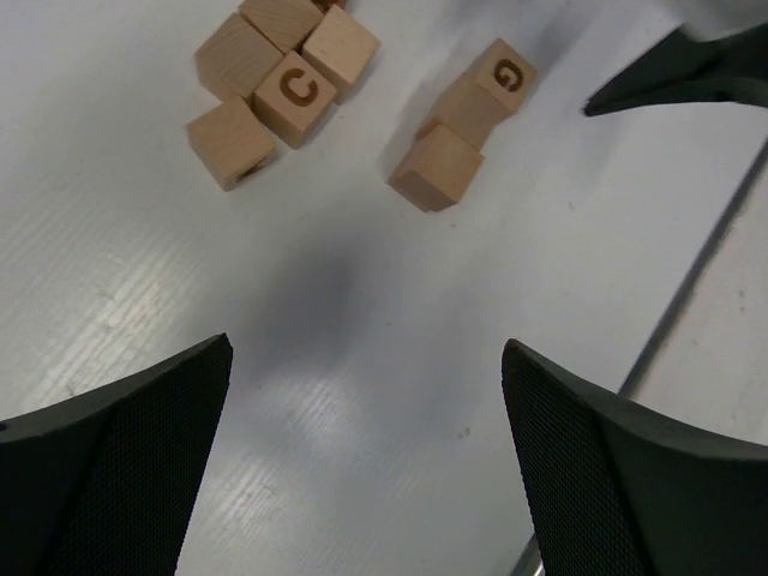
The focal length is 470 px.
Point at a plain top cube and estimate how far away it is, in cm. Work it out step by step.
Position in the image: (436, 173)
Endpoints: (415, 201), (461, 138)
Size in the image = √((461 − 415)² + (201 − 138)²) = 78 px
True size ≈ 4.2 cm
Depth = focal length × true size ÷ size in the image = 470 × 4.2 ÷ 78 = 25.3 cm
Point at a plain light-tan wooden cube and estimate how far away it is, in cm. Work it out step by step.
Position in the image: (340, 48)
Endpoints: (322, 74), (359, 23)
Size in the image = √((359 − 322)² + (74 − 23)²) = 63 px
True size ≈ 3.2 cm
Depth = focal length × true size ÷ size in the image = 470 × 3.2 ÷ 63 = 23.9 cm
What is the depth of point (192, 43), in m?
0.241
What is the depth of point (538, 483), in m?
0.112
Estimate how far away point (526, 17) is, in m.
0.303
